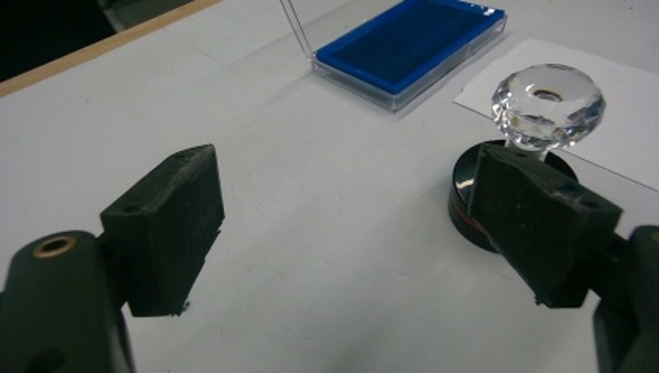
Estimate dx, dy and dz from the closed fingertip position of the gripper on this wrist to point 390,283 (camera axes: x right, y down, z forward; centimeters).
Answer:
(2.3, 4.9, 4.6)

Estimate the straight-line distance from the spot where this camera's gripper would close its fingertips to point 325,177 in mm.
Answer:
93

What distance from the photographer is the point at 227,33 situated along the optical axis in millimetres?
348

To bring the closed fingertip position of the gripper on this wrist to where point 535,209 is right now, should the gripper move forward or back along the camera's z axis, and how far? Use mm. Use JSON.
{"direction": "back", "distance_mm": 27}

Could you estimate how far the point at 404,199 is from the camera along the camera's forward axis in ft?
0.599

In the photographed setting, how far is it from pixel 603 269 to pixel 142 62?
38.3cm

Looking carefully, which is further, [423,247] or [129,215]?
[423,247]

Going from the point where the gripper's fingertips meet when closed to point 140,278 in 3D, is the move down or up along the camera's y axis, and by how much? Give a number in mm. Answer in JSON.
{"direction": "down", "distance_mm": 24}

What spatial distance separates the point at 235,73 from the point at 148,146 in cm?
9.9

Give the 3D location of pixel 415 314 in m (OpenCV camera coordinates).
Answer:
(0.037, 0.054, 0.143)

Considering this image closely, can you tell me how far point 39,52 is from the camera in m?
1.351

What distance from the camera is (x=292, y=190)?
0.197 metres

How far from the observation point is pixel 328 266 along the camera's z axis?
163 millimetres

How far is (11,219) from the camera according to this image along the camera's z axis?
0.694ft

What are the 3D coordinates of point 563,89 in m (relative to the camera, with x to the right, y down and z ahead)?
(0.078, -0.033, 0.112)

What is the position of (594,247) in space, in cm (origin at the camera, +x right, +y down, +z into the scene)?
(5.6, 1.3, 7.0)

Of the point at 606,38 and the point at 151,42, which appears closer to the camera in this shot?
the point at 606,38

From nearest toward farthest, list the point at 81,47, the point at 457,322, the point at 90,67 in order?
1. the point at 457,322
2. the point at 90,67
3. the point at 81,47

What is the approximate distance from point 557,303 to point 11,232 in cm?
27.8

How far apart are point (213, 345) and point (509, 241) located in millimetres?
125

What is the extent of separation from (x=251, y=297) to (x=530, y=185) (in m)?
0.126

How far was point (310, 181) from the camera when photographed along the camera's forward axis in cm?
20.0

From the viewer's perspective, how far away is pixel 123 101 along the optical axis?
11.32 inches

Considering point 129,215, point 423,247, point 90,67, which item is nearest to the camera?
point 129,215

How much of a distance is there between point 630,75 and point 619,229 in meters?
0.133

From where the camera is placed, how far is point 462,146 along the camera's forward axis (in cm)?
20.2
